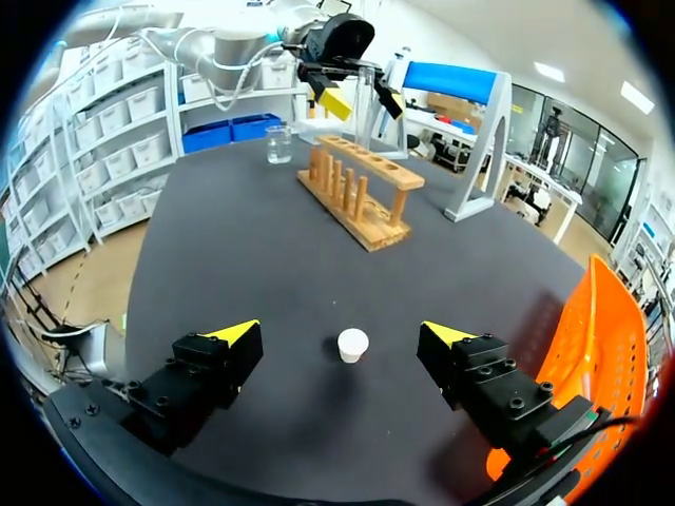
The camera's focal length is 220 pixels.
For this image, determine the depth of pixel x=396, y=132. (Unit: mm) Its depth is about 2805 millimetres.
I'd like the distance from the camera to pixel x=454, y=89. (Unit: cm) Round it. It's about 28 centimetres away.
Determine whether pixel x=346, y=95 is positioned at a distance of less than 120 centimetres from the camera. No.
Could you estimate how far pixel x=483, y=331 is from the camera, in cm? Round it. Pixel x=483, y=331 sits about 18 centimetres away.
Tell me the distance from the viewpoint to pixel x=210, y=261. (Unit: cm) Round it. About 23 centimetres.
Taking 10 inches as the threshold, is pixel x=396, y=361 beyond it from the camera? No.
